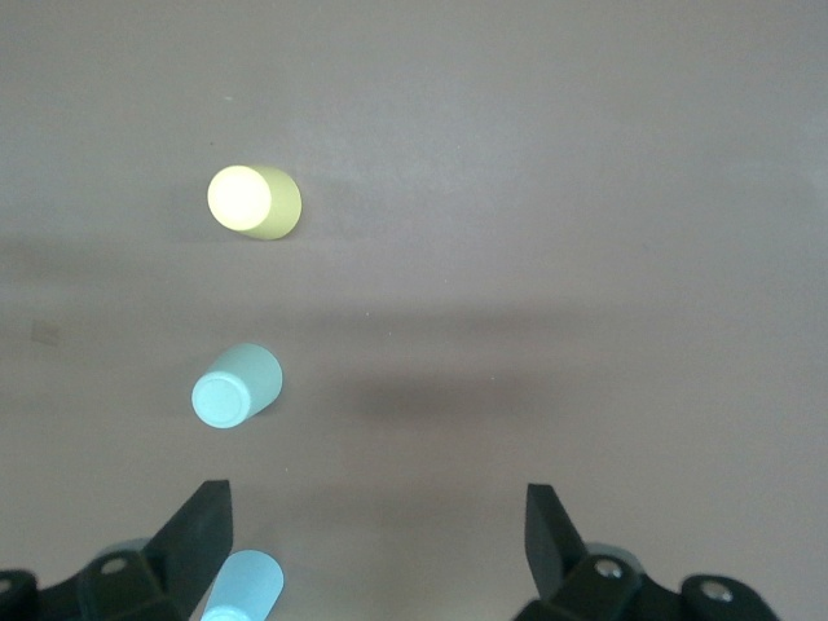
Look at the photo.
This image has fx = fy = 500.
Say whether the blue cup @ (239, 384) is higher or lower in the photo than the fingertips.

Higher

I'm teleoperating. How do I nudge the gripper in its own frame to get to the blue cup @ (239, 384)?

152 mm left / 43 mm down / 302 mm forward

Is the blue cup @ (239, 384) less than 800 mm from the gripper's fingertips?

Yes

